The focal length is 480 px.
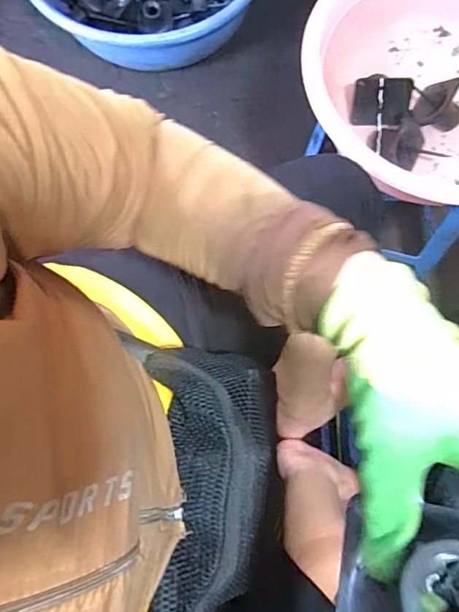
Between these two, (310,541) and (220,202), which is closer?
(220,202)

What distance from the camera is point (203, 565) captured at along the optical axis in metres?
0.324

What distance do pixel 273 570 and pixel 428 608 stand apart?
0.318 meters

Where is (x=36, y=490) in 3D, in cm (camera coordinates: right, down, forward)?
(-6.9, 6.6, 18.4)

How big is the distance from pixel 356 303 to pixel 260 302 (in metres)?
0.062

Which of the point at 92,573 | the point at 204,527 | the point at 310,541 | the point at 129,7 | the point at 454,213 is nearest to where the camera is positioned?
the point at 92,573

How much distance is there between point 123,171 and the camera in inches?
10.53

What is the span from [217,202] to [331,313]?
94 mm

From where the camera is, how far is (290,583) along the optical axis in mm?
478

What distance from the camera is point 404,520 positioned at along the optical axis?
0.696 feet

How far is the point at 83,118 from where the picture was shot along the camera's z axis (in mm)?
254

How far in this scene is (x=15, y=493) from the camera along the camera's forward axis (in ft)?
0.581

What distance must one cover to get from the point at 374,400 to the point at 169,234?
161 millimetres

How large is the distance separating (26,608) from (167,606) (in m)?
0.165

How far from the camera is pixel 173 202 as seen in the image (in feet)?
0.940

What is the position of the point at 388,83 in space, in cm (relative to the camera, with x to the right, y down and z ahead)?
(24.5, -34.2, 70.0)

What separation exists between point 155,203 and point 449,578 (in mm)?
241

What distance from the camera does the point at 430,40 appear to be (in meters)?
0.763

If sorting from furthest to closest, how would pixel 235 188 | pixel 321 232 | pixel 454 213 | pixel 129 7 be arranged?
pixel 129 7 > pixel 454 213 > pixel 235 188 > pixel 321 232

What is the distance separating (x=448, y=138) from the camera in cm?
73.5

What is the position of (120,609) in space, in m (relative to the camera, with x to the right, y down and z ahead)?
(-0.048, 0.136, 0.229)

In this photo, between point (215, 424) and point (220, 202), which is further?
point (215, 424)

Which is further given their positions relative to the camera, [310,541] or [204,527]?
[310,541]
